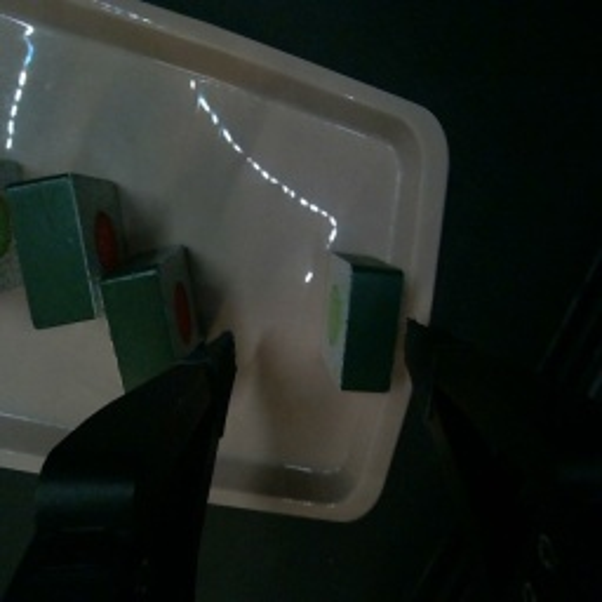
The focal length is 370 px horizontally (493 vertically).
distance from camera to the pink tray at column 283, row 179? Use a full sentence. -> From where the picture was taken, the pink tray at column 283, row 179 is about 6.3 in away.
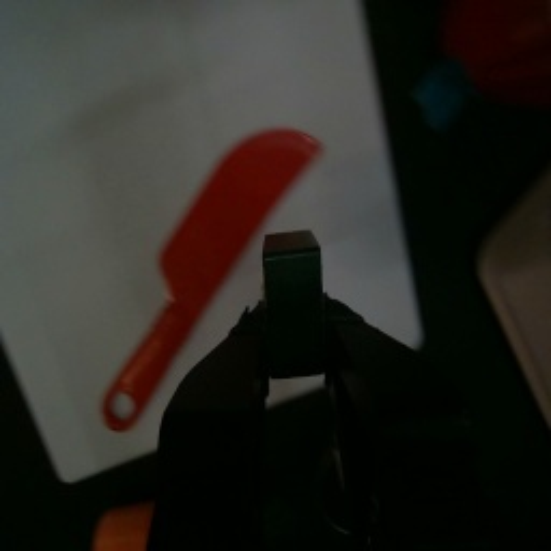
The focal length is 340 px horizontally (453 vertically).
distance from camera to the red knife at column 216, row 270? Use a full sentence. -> From where the picture was taken, the red knife at column 216, row 270 is about 8.4 in away.
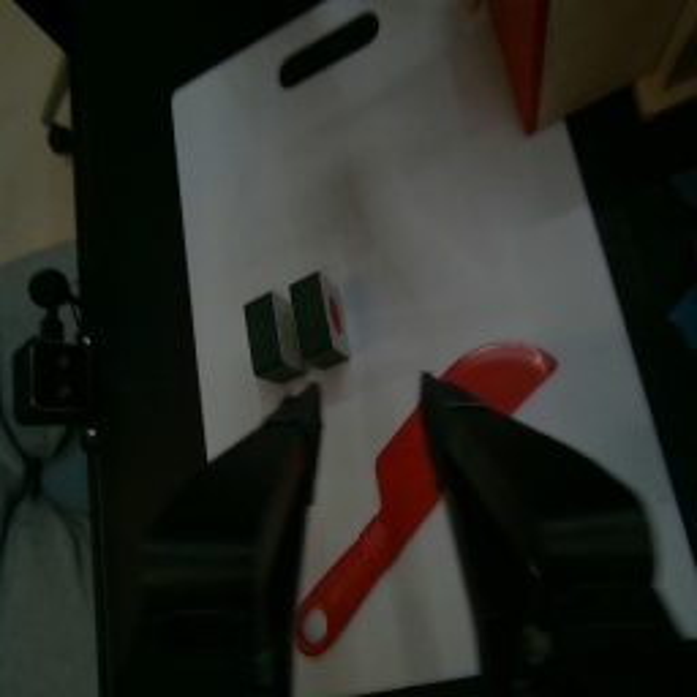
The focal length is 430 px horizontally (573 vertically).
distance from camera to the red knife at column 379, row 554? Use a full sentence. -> From where the picture was taken, the red knife at column 379, row 554 is about 9.9 in away.
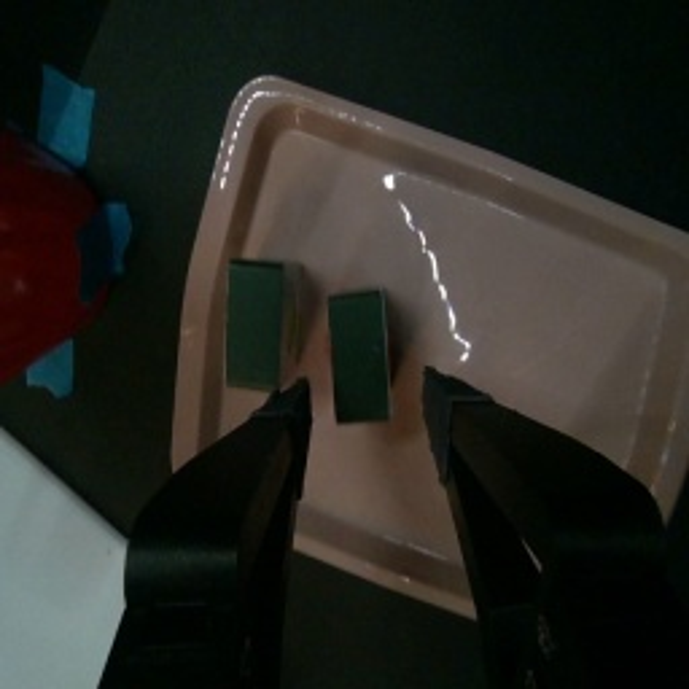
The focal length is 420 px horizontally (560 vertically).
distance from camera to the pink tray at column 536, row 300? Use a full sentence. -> From where the picture was taken, the pink tray at column 536, row 300 is about 7.2 in away.
